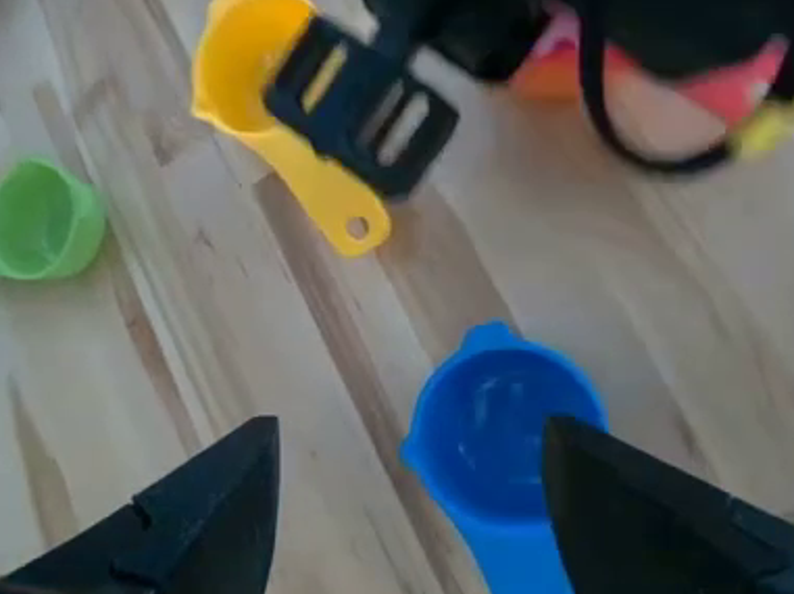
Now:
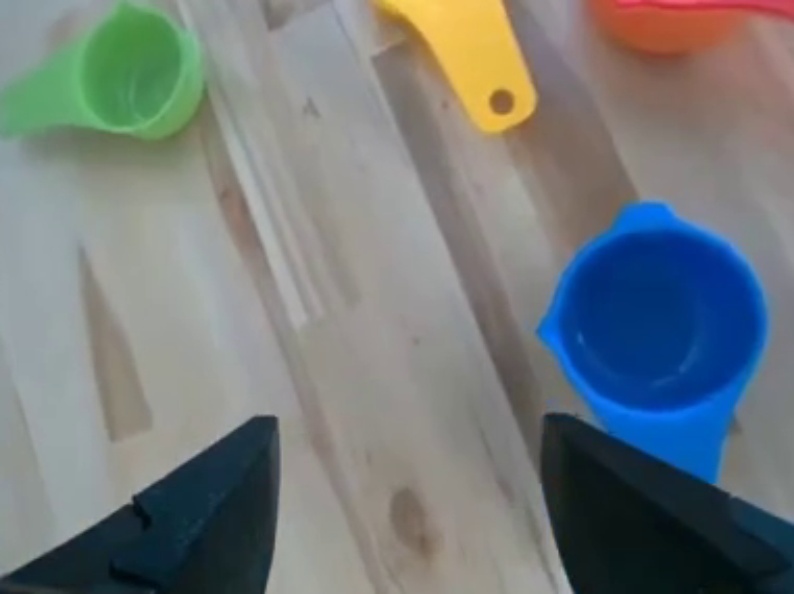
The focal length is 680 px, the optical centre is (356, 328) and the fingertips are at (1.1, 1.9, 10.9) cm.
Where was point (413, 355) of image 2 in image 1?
[312, 467]
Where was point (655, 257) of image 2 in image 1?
[502, 374]
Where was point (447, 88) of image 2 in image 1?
[308, 218]
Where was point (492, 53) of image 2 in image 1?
[341, 186]
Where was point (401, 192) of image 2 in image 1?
[288, 311]
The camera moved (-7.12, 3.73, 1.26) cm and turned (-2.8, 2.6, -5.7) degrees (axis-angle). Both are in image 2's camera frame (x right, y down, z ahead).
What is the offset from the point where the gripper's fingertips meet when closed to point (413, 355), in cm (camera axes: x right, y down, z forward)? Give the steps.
Match in image 1: (312, 467)
Lens distortion: small
With the camera's turn undone = (312, 467) rotated by (2.8, -2.6, 5.7) degrees = (270, 427)
Shift in x = 270 - 413 = -143 px
Pixels from centre = 270 - 356 = -86 px
Depth = (focal length * move right - pixels from centre * move ahead) / shift = (680 * (-7.12) - (-86) * 1.26) / (-143) = (-4841.6 - (-108.36)) / (-143) = -4733.24 / (-143) = 33.1 cm
Right of the camera = (x - centre x) * depth / focal length = (413 - 356) * 33.1 / 680 = 2.8 cm
Down from the camera = (y - centre y) * depth / focal length = (355 - 328) * 33.1 / 680 = 1.3 cm
From the fingertips = (right, down, depth) - fingertips = (2.8, 1.3, 33.1) - (1.1, 1.9, 10.9) = (1.7, -0.6, 22.2) cm
Would the fingertips close on that exact spot? no
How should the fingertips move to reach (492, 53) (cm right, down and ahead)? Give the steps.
Match in image 1: (341, 186)
Lens distortion: small
With the camera's turn undone = (341, 186) rotated by (2.8, -2.6, 5.7) degrees = (326, 148)
Shift in x = 326 - 492 = -166 px
Pixels from centre = 326 - 356 = -30 px
Depth = (focal length * move right - pixels from centre * move ahead) / shift = (680 * (-7.12) - (-30) * 1.26) / (-166) = (-4841.6 - (-37.8)) / (-166) = -4803.8 / (-166) = 28.9 cm
Right of the camera = (x - centre x) * depth / focal length = (492 - 356) * 28.9 / 680 = 5.8 cm
Down from the camera = (y - centre y) * depth / focal length = (53 - 328) * 28.9 / 680 = -11.7 cm
From the fingertips = (right, down, depth) - fingertips = (5.8, -11.7, 28.9) - (1.1, 1.9, 10.9) = (4.7, -13.6, 18.0) cm
Would the fingertips close on that exact spot? no
